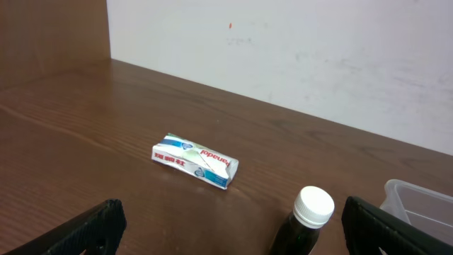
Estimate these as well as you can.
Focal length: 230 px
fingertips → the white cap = 0.12 meters.
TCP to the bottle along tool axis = 0.06 meters.
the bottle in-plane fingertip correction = Right: 0.06 meters, down: 0.09 meters.
